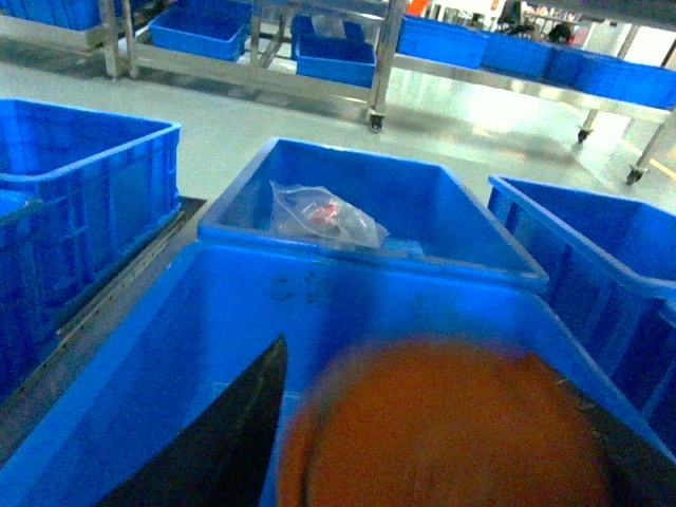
Seen from the camera, which is farther off, pixel (45, 281) or pixel (141, 171)? Answer in a sentence.
Between pixel (141, 171) and pixel (45, 281), the one that lies farther from the camera is pixel (141, 171).
Calculate the distance from pixel (141, 171) to pixel (287, 191). Roughly is fine. Answer in a sentence.
A straight line from pixel (141, 171) to pixel (287, 191) would be 230 mm long.
Estimate how far from the lens pixel (660, 213) is. Roughly is fine. Answer in a sentence.
Looking through the camera, pixel (660, 213) is about 830 mm away.
Measure how far pixel (590, 203) and pixel (45, 281) are from each other. Roughly is fine. Answer in a sentence.
The estimated distance from pixel (45, 281) to pixel (590, 203) is 943 mm.
Does the camera see pixel (287, 191) from a shorter distance than pixel (590, 203)?
yes
Compare pixel (594, 346) with pixel (607, 438): which one is closer to the camera? Answer in a sentence.
Between pixel (594, 346) and pixel (607, 438), the one that comes first in depth is pixel (607, 438).
Taking depth into account, what's the distance between pixel (594, 346) and pixel (607, 438)? Roughly is fine. Answer in a sentence.
The straight-line distance between pixel (594, 346) and pixel (607, 438) is 511 mm.
